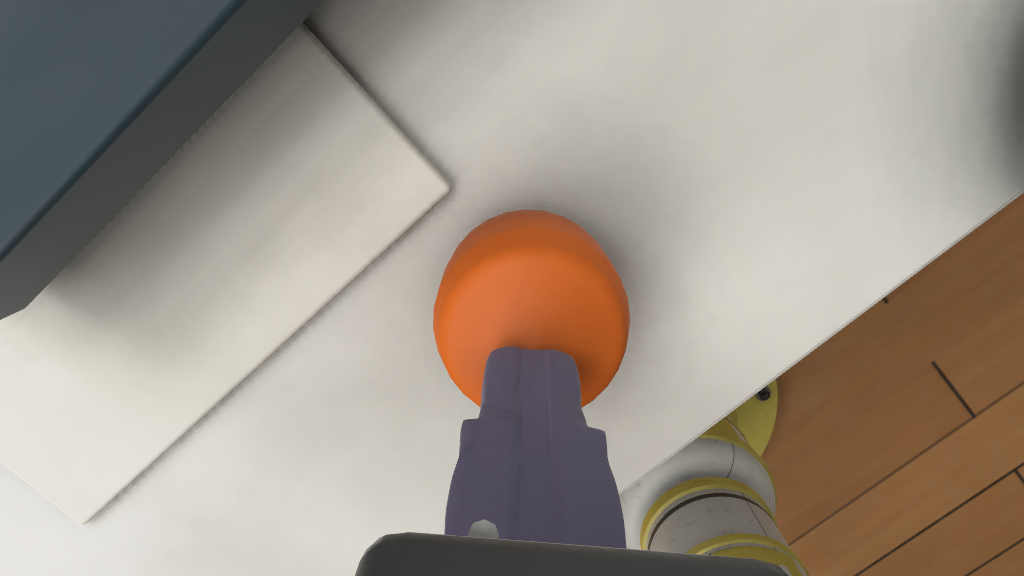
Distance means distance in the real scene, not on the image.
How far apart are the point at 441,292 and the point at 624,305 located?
0.157 feet

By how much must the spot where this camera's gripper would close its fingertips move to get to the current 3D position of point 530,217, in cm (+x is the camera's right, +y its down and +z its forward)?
(0.1, -4.2, 2.0)

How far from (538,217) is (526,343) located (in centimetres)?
4.1

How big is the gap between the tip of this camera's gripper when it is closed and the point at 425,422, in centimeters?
7.5

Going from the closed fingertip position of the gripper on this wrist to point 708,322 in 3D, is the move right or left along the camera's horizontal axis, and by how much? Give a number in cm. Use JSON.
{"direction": "right", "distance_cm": 6.0}

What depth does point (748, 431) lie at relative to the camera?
1.12 meters

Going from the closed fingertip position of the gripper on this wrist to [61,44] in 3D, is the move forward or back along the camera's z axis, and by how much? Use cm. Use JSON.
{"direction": "back", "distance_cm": 2.8}

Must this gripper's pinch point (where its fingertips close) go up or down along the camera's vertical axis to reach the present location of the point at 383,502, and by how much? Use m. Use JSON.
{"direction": "down", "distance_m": 0.054}

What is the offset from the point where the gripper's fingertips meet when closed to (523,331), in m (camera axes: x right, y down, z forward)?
(-0.002, -0.012, -0.002)

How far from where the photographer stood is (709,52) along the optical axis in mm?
196

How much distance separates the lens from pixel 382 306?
0.22 meters

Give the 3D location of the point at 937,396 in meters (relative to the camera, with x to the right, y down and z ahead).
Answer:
(0.733, 0.187, 1.152)

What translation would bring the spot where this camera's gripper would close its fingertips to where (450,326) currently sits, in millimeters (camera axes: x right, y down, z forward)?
(-20, -13, 2)

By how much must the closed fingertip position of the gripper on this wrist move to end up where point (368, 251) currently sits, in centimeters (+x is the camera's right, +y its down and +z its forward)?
(-4.9, -3.4, 4.1)

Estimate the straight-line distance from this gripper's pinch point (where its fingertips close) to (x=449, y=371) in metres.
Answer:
0.02

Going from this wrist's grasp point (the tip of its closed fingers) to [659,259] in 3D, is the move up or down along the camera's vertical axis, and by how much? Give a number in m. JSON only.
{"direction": "up", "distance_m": 0.032}

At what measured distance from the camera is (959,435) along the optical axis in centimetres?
117.4

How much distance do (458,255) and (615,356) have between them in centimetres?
5.0

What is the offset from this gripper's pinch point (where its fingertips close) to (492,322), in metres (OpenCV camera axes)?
(-0.009, -0.014, -0.001)

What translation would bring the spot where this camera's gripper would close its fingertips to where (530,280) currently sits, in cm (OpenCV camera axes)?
(0.0, -2.5, -0.3)
